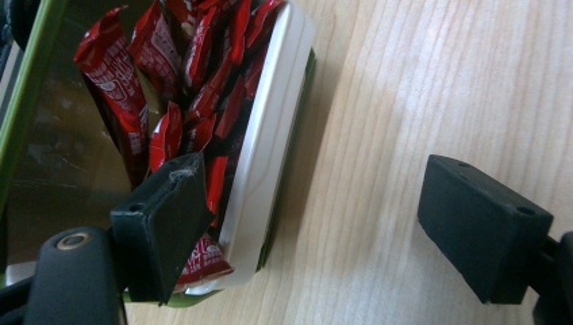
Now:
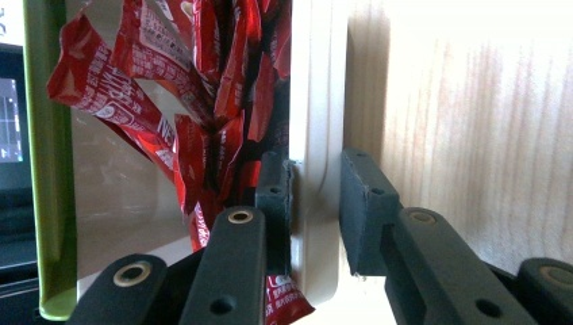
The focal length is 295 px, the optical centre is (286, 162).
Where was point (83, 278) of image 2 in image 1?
[22, 265]
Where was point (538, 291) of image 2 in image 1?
on the gripper
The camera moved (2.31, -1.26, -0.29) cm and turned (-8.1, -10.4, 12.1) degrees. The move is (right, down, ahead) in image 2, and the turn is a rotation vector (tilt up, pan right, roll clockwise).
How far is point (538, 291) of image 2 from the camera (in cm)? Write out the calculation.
In image 1: it moves with the camera, so can't triangulate
Estimated depth ≈ 5.5 cm
